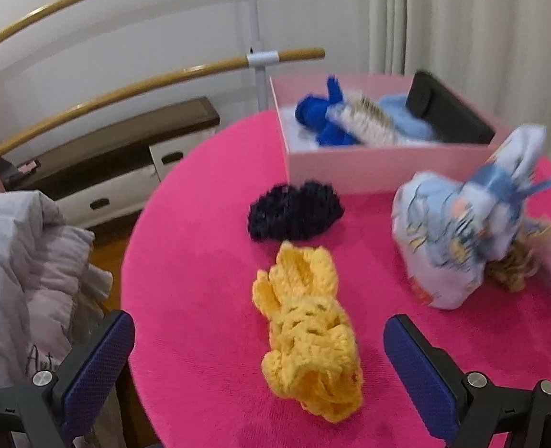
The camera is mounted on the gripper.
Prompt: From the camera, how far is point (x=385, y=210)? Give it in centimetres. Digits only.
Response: 23.9

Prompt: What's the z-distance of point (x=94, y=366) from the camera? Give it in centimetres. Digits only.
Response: 7.2

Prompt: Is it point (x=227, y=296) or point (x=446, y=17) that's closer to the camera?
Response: point (x=227, y=296)

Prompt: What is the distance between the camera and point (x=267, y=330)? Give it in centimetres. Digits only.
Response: 17.1

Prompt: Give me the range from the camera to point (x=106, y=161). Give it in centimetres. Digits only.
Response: 116.0

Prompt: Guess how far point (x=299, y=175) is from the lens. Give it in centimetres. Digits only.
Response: 23.6

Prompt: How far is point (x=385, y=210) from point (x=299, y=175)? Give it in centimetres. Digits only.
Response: 7.7

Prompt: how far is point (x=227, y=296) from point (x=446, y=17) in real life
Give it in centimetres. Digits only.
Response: 148.3

